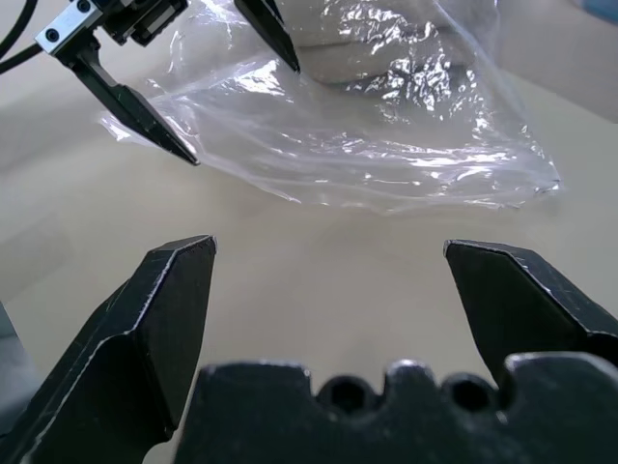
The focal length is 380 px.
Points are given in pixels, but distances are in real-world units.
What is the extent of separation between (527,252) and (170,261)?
0.071 meters

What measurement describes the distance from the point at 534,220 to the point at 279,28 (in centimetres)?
17.0

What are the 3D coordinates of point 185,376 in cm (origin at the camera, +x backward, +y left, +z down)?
(-7.2, 2.2, 2.8)

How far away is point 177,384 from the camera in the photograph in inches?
2.67

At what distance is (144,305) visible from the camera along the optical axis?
0.203 feet

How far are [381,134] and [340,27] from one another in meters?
0.076

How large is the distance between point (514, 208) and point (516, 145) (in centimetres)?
4.3

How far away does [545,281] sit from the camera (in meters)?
0.067

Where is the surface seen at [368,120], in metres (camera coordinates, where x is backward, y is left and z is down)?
(-0.233, -0.040, -0.068)

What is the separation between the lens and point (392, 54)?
240 millimetres

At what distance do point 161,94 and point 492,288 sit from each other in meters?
0.252

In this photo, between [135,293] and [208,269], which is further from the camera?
[208,269]

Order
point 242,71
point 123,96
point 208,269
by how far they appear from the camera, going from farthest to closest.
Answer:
point 242,71 → point 123,96 → point 208,269

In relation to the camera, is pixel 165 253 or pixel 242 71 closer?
pixel 165 253

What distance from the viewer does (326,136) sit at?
230 mm

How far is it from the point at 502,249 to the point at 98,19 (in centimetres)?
18.6

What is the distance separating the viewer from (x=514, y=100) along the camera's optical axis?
0.224 meters

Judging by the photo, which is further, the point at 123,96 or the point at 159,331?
the point at 123,96

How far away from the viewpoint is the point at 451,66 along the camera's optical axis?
0.233 m

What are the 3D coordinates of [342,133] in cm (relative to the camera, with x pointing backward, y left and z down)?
(-23.0, -2.3, -5.9)

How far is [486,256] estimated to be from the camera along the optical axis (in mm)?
83

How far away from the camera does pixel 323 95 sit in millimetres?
241

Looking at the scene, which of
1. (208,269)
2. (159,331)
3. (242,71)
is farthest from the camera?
(242,71)
